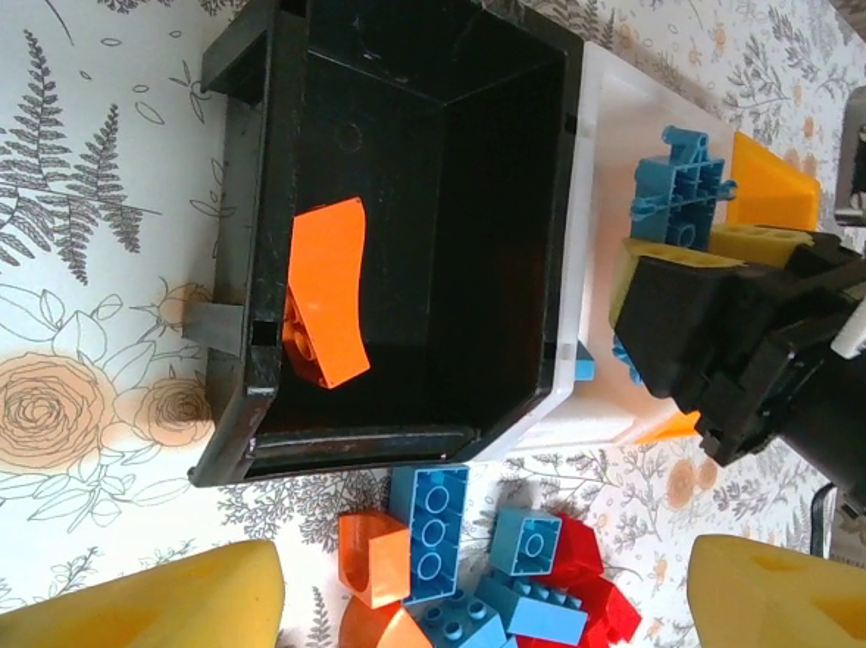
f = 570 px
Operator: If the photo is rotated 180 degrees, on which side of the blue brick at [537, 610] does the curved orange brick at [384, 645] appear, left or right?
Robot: Right.
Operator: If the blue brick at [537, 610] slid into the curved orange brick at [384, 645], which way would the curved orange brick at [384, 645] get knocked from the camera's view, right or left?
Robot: Left.
